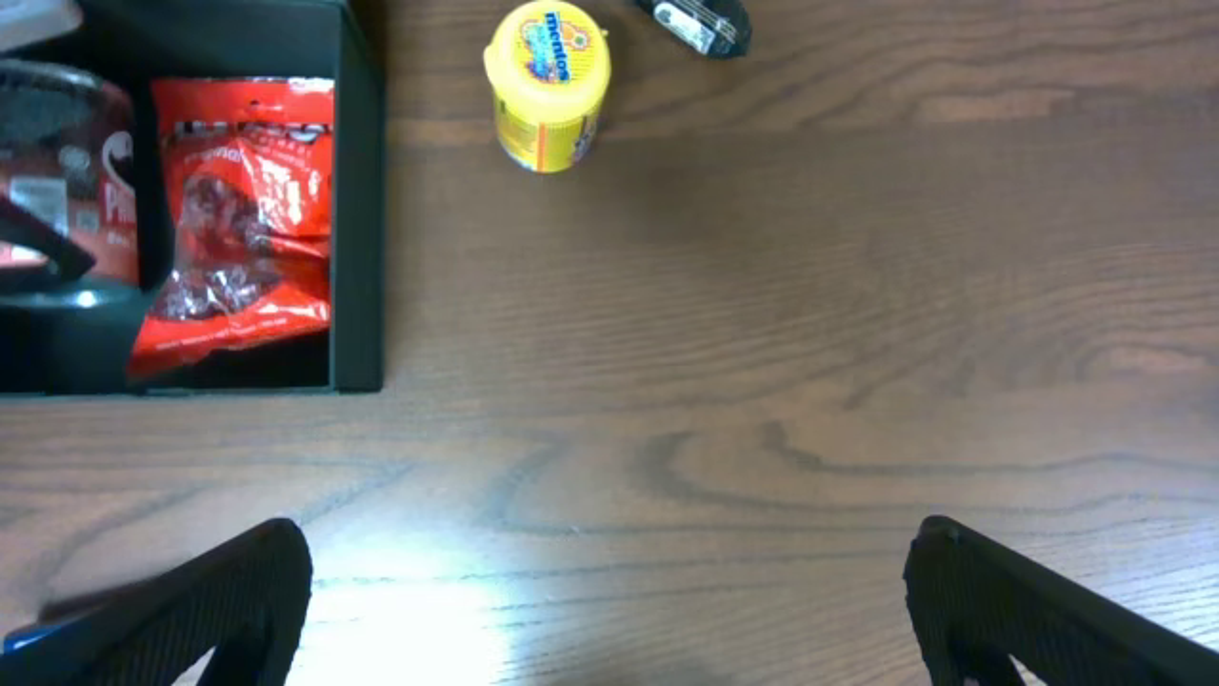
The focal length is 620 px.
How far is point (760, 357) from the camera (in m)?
0.38
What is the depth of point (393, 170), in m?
0.36
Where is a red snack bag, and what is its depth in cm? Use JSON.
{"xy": [248, 141], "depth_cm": 30.7}
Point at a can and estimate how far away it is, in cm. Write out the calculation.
Location: (547, 50)
Edges: (496, 95), (610, 74)
Size in the image = √((610 - 496)² + (95 - 74)²) = 116 px
Real size ≈ 5.4 cm
Depth = focal length · real size / size in the image = 620 · 5.4 / 116 = 28.9 cm
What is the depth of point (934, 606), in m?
0.09
